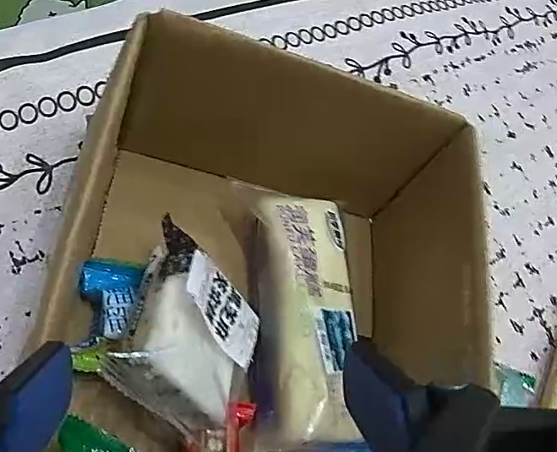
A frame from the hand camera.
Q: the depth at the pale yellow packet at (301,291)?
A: Around 26.8 cm.
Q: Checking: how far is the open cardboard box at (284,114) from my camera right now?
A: Around 28.2 cm.
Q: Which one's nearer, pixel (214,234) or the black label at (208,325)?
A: The black label at (208,325).
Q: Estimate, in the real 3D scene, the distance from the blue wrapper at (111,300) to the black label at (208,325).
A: Around 4.5 cm.
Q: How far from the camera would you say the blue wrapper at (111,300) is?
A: Around 25.4 cm.
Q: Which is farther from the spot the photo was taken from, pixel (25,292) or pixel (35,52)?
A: Pixel (35,52).
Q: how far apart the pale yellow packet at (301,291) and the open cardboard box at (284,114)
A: Around 8.0 cm.
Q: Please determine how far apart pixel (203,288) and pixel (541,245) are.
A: Around 25.2 cm.
